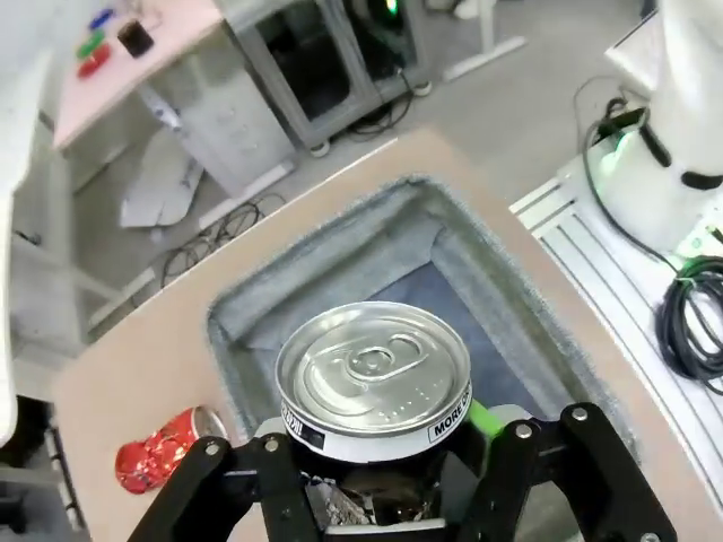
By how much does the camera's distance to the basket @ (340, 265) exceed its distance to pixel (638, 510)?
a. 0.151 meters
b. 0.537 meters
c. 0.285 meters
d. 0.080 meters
c.
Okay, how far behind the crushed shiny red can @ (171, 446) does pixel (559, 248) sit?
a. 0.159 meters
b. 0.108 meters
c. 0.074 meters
a.
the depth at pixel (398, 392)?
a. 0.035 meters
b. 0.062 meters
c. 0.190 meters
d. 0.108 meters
d.
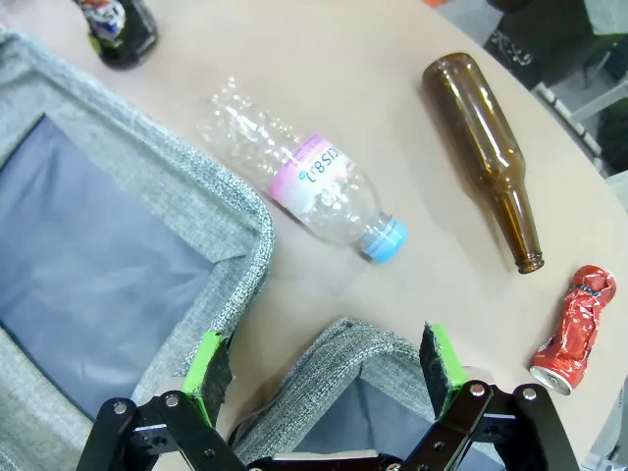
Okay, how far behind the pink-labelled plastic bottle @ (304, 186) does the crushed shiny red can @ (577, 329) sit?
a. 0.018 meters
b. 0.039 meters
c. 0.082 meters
b.
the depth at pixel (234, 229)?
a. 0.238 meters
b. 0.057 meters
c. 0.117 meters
a.
